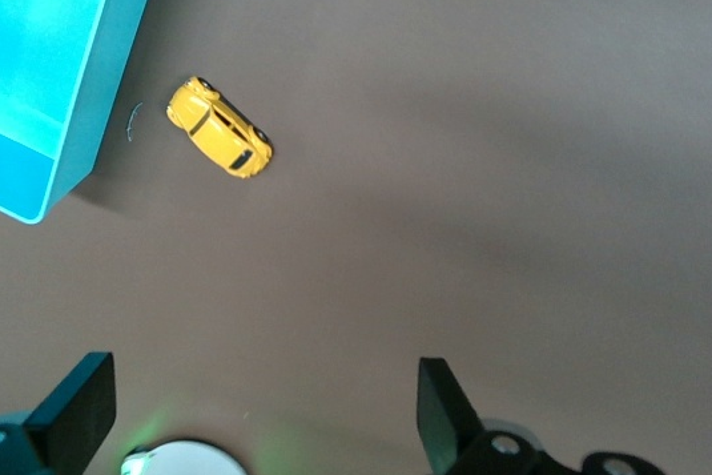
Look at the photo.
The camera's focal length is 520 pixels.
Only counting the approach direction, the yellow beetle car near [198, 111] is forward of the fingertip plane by 12.3 in.
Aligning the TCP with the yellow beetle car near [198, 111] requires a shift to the left.
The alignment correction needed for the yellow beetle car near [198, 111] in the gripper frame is 3.2 in to the left and 4.2 in up.
